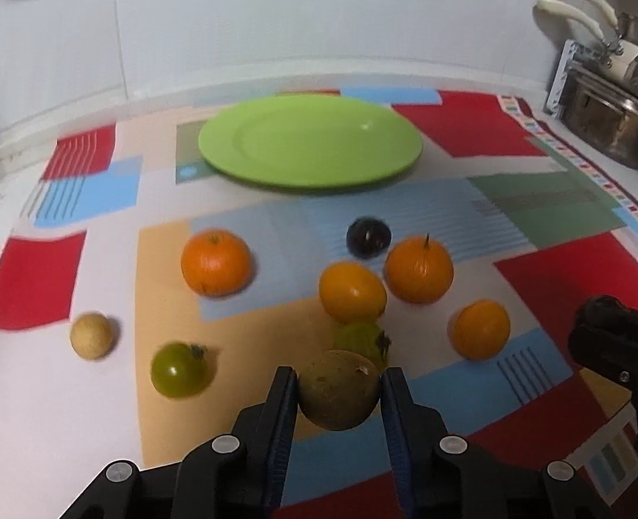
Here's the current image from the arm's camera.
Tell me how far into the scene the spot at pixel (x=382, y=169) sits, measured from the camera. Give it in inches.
roughly 11 in
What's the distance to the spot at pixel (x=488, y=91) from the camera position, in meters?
roughly 0.51 m
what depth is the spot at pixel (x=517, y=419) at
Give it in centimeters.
roughly 15 cm
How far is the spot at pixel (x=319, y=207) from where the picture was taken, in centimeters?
roughly 27 cm
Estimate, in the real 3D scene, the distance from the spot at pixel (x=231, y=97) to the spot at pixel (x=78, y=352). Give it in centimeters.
roughly 36 cm
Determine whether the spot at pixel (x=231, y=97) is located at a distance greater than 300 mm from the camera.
yes
